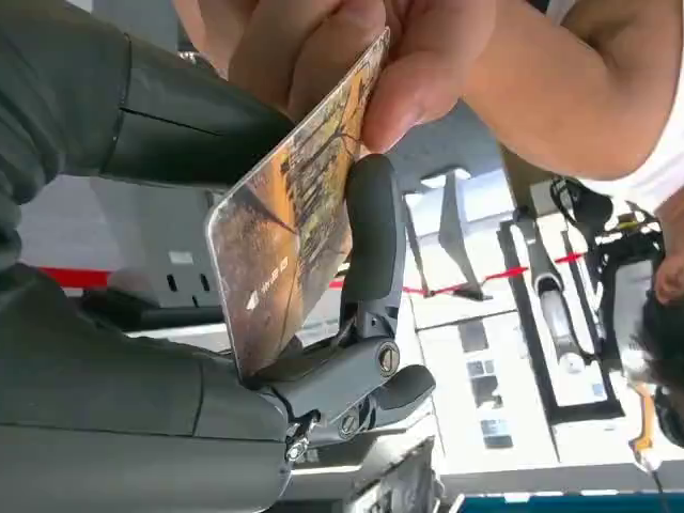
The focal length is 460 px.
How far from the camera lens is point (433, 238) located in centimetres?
363.7

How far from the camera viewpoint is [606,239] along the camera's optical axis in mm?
1613

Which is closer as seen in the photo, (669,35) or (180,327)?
(669,35)

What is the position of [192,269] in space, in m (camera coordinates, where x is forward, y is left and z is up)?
(1.109, 0.359, -0.032)

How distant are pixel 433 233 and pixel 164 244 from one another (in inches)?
110.28

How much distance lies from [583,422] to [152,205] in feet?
13.268

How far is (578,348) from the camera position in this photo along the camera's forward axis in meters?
1.529

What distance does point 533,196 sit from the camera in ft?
6.539

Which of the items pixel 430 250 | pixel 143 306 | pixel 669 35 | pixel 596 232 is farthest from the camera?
pixel 430 250

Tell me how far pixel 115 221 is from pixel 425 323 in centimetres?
404.0

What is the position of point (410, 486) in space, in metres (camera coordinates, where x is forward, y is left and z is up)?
(2.900, -0.434, -1.455)

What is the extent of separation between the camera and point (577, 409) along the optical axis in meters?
3.932

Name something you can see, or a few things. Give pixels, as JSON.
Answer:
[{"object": "card", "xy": [296, 208]}]

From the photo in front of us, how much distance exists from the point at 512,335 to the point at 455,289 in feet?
4.470

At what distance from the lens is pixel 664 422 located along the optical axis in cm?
146.4

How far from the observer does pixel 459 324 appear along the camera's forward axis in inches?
181.94

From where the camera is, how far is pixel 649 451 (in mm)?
1382

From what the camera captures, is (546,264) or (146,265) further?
(546,264)
